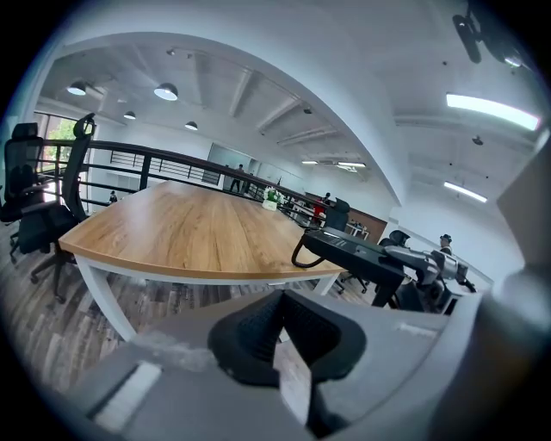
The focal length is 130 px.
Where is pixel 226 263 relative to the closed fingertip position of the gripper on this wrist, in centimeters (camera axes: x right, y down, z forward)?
(-13.5, 4.9, 19.5)

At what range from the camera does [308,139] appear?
14.373 feet

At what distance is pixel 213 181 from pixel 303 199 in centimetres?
470.4

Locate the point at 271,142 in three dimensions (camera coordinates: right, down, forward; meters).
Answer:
(-0.268, -3.601, 5.316)

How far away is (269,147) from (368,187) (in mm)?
4475

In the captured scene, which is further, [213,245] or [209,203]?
[209,203]

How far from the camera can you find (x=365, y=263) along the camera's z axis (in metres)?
0.20

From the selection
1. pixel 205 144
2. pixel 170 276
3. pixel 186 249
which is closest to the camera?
pixel 170 276

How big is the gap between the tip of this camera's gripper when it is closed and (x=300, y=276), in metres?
0.33

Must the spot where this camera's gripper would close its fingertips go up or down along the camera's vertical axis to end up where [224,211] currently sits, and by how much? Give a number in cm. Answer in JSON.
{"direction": "up", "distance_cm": 11.0}

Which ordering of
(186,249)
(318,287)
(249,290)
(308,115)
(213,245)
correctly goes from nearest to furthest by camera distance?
(186,249) → (213,245) → (318,287) → (249,290) → (308,115)

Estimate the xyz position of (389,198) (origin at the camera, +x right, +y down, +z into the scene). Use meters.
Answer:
(3.992, -0.851, 3.761)

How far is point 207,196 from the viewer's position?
2.596 feet

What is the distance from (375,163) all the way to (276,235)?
8.487ft

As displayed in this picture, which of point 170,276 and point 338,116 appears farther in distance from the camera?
point 338,116

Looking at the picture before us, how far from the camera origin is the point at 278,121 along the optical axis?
3961 millimetres

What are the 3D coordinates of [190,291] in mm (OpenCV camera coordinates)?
(-704, 562, 867)

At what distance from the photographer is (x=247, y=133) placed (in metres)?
4.80

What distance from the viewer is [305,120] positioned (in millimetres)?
3335

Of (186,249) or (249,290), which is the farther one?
(249,290)

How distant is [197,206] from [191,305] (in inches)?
29.93

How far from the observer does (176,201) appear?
518 mm

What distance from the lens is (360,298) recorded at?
1646 mm

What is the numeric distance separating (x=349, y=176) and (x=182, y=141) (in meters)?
6.97

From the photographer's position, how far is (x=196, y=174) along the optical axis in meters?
4.72

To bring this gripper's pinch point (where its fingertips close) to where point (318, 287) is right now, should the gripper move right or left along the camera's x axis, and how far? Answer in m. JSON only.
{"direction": "right", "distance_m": 0.210}

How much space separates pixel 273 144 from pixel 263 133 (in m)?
0.72
